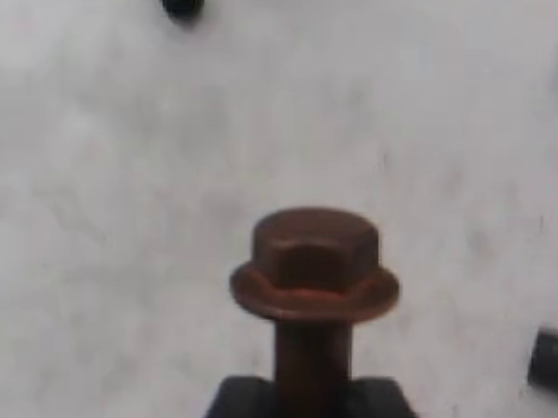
Question: Identify the one closer to the camera: the copper-coloured bolt at (x=313, y=273) or the point at (x=468, y=174).
Answer: the copper-coloured bolt at (x=313, y=273)

Question: Measure how far the copper-coloured bolt at (x=313, y=273) and the point at (x=17, y=261) are from each other. A rough figure will do.
Answer: 28 centimetres

Question: Between the point at (x=286, y=38) and the point at (x=466, y=352), what's the distance? A rough figure will do.
Answer: 15 centimetres

Question: Given the point at (x=197, y=373) and the point at (x=286, y=38), return the one farther from the camera.
Answer: the point at (x=286, y=38)

Question: distance camera the point at (x=186, y=316)
A rough figure will do.
Answer: 34 centimetres

Question: Camera-to-point at (x=17, y=261) range? A rough figure will do.
Answer: 36 centimetres

Question: Quick one: depth of the point at (x=466, y=352)? A rough figure will do.
Answer: 31 centimetres

Question: Give me the depth of the point at (x=307, y=216). A rough figure will do.
Answer: 11 centimetres

